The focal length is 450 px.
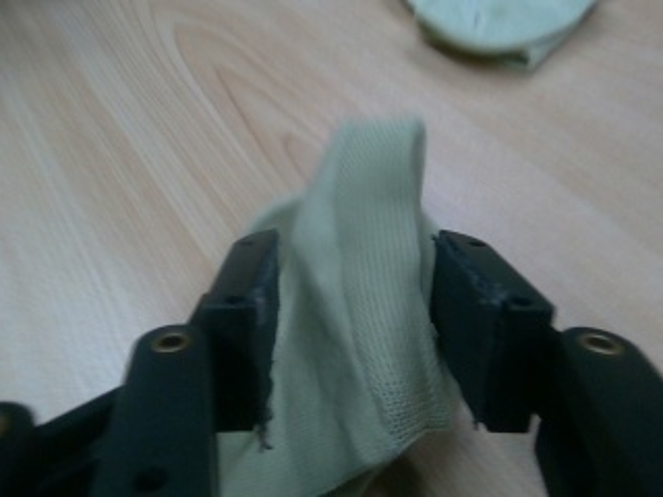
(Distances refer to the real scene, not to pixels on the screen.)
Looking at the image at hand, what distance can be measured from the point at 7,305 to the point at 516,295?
14.6cm

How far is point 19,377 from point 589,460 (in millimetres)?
139

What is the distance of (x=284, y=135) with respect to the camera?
16.9cm

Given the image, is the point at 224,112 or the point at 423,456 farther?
the point at 224,112

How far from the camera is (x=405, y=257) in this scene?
0.098m

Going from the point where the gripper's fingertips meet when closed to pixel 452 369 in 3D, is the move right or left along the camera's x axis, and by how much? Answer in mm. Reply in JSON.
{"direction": "right", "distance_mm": 20}

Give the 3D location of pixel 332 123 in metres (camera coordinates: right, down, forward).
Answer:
(0.000, -0.047, 0.170)

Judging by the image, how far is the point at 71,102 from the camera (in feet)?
0.604

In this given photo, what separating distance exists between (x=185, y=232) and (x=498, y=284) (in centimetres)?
10.4

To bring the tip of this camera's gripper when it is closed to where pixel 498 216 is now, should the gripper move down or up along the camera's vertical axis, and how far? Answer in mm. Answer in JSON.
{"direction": "up", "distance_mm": 19}

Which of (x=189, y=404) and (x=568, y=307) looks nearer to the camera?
(x=189, y=404)

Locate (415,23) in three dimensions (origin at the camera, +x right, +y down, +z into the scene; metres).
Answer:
(0.037, -0.099, 0.199)

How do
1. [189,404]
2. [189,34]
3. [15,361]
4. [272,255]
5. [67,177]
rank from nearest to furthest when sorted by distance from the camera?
1. [189,404]
2. [272,255]
3. [15,361]
4. [67,177]
5. [189,34]

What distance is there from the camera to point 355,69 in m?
0.186

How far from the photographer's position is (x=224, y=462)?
3.50 inches

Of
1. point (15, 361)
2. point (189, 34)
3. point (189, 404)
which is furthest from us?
point (189, 34)

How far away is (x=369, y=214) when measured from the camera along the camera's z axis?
100mm

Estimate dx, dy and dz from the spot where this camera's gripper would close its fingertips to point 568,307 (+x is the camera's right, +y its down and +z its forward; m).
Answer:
(0.062, 0.008, 0.016)

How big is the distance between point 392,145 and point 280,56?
0.114m

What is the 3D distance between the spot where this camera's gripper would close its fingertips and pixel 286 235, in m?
0.024

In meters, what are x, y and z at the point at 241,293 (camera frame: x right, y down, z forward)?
(-0.016, 0.008, 0.078)

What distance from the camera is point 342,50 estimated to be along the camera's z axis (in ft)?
0.632

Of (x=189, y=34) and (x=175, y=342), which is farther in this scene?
(x=189, y=34)

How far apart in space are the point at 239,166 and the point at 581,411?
13.1cm

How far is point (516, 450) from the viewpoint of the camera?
107 mm

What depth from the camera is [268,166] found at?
16.1cm

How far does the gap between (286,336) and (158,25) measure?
18.2 cm
